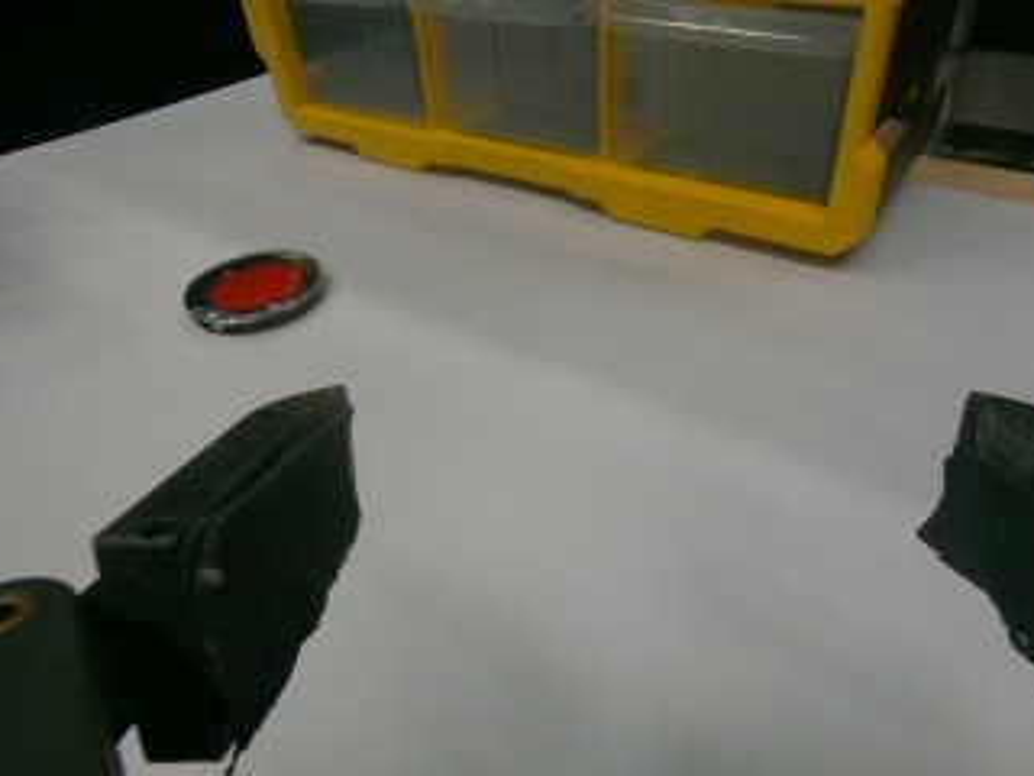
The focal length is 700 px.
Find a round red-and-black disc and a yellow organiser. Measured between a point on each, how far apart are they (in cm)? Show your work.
Round red-and-black disc: pixel (263, 286), depth ≈ 32.1 cm
Yellow organiser: pixel (731, 118), depth ≈ 31.9 cm
Offset in the image plane ≈ 22.7 cm
Depth offset = 32.1 − 31.9 = 0.2 cm
Total distance = √(offset in the image plane² + depth offset²) = √(22.7² + 0.2²) = 22.7 cm
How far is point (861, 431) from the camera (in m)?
0.24
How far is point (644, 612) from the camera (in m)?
0.19
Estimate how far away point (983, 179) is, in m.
0.39
